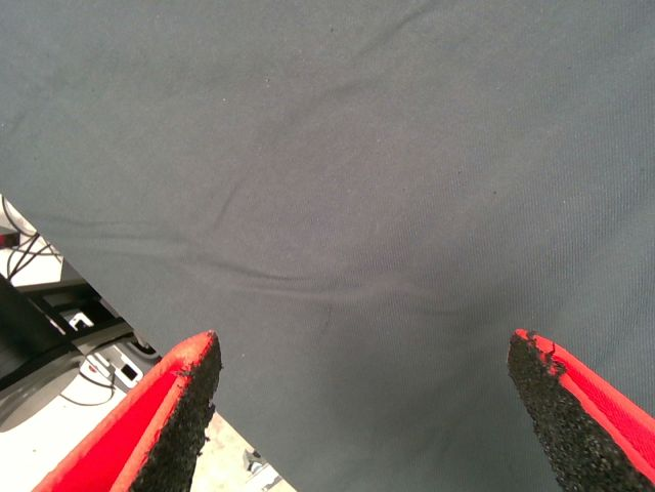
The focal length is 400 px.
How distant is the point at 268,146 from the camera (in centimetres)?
19.1

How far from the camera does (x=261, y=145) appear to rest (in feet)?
0.629

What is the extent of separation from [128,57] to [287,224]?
4.51 inches

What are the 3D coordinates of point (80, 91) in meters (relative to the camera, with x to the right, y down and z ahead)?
(-0.130, -0.084, 0.202)

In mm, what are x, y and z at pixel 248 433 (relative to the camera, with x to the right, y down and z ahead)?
(-48, 103, 225)

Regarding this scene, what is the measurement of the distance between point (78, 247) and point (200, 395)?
185 mm

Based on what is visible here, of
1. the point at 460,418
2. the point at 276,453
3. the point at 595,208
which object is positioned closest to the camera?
the point at 595,208

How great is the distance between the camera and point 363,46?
0.175 m

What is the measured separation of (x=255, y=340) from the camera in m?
0.213

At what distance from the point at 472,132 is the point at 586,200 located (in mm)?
58

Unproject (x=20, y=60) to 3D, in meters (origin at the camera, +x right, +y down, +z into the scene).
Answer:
(-0.163, -0.101, 0.205)

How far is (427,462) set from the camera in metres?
0.208

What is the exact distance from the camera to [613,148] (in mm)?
167

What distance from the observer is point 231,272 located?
0.208 meters

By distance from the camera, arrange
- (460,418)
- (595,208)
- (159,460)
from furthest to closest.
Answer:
(460,418) > (595,208) > (159,460)

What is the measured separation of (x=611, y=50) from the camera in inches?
6.31

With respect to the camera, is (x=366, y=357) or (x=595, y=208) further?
(x=366, y=357)

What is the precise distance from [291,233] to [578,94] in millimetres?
141

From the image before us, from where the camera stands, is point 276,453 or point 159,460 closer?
point 159,460

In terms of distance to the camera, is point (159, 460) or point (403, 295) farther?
point (403, 295)

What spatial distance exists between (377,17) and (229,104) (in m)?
0.078

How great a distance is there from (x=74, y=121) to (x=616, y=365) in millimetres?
297

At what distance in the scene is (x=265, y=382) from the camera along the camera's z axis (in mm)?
217
